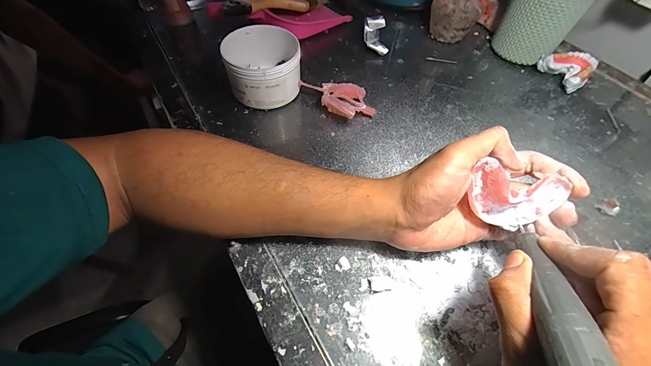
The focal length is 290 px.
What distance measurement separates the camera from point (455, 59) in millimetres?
445

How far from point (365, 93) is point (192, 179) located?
0.822 ft

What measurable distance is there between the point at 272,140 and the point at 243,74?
0.262ft

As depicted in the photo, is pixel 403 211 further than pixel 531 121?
No

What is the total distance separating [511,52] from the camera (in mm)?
433

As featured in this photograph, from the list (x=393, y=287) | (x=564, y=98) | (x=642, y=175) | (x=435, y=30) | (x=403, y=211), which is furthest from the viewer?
(x=435, y=30)

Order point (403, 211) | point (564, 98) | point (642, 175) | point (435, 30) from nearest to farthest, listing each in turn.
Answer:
point (403, 211)
point (642, 175)
point (564, 98)
point (435, 30)

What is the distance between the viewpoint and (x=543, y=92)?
0.409 metres

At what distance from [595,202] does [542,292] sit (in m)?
0.227

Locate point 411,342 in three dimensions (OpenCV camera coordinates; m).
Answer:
(0.069, 0.127, 0.227)

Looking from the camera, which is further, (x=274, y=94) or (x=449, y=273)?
(x=274, y=94)

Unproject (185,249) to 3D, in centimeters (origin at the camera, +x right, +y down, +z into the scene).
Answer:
(-50.4, 23.9, 103.1)

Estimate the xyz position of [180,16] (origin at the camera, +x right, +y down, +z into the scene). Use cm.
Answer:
(-23.6, -27.1, 46.4)

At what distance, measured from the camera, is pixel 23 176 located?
0.180 meters

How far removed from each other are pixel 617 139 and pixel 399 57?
0.990 feet

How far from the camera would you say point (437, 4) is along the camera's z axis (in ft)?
1.446

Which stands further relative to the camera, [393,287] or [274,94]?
[274,94]

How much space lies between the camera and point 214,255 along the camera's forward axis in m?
1.069

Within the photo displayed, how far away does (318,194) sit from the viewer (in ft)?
0.740

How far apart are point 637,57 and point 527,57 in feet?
0.584

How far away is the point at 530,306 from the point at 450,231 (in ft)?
0.274

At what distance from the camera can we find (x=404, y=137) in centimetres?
34.8

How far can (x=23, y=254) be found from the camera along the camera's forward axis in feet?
0.573
